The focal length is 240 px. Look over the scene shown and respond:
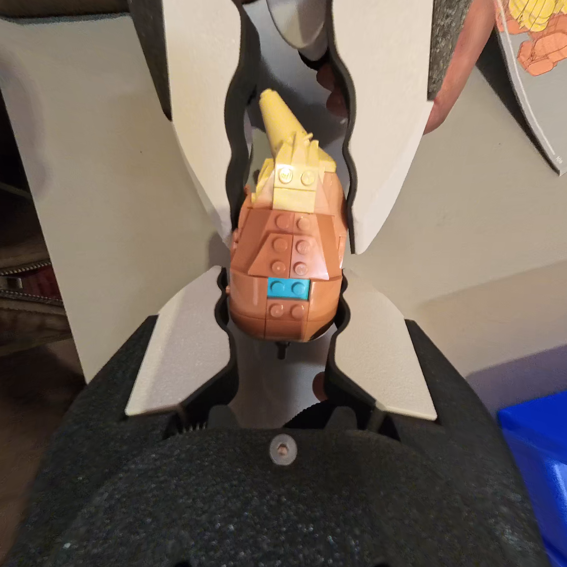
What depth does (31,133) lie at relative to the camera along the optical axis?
17.8 cm

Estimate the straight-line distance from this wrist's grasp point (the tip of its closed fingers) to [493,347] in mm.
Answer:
162

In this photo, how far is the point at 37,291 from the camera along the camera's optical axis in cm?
18.7

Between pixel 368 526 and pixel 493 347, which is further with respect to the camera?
pixel 493 347

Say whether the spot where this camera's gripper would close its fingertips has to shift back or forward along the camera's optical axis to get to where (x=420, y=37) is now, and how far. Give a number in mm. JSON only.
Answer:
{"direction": "back", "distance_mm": 77}

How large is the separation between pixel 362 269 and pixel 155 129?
0.611ft

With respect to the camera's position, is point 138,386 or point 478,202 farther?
point 478,202

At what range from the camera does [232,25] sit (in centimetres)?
7.4

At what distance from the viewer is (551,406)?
15.4 cm

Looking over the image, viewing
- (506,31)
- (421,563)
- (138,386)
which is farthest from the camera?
(506,31)

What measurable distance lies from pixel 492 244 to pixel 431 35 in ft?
0.519

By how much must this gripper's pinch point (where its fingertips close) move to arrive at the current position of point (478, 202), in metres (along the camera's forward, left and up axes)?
(0.030, -0.143, 0.051)

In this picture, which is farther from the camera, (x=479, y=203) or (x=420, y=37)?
(x=479, y=203)

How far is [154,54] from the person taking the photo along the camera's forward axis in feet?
0.268

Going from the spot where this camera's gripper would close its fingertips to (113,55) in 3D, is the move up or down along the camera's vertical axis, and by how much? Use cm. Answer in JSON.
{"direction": "up", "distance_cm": 16.4}

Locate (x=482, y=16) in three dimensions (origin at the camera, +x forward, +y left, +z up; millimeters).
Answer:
(89, -75, 100)

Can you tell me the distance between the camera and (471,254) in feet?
0.568

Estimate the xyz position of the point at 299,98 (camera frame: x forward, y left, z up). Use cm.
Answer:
(17.8, -1.2, 13.9)

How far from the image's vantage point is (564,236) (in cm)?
17.2

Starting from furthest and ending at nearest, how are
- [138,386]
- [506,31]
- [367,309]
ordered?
[506,31], [367,309], [138,386]

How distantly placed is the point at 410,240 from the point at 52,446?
200 mm

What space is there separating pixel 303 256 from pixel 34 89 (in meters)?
0.255

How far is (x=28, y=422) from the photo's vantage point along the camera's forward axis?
0.504 ft

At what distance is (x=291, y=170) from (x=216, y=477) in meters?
0.092

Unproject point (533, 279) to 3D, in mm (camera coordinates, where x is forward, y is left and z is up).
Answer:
(172, -180, 3)

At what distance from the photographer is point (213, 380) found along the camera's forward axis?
67mm
